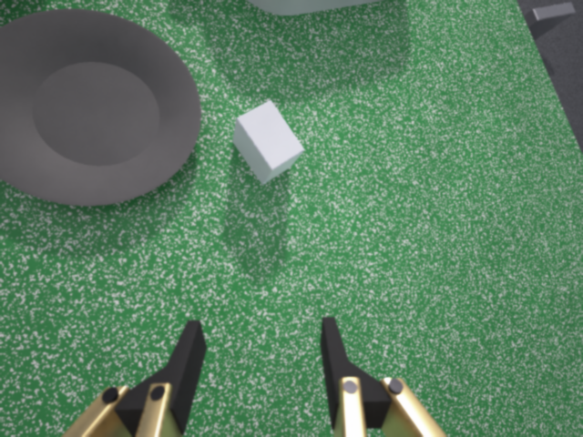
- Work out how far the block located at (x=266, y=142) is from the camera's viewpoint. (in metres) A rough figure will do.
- 0.21 metres
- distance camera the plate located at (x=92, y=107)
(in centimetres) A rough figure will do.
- 22 centimetres
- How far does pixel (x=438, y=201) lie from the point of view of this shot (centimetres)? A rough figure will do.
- 31 centimetres
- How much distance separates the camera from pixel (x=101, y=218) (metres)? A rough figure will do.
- 0.21 metres
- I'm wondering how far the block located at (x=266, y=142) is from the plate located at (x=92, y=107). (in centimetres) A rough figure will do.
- 14 centimetres
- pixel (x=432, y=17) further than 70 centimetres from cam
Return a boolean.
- false
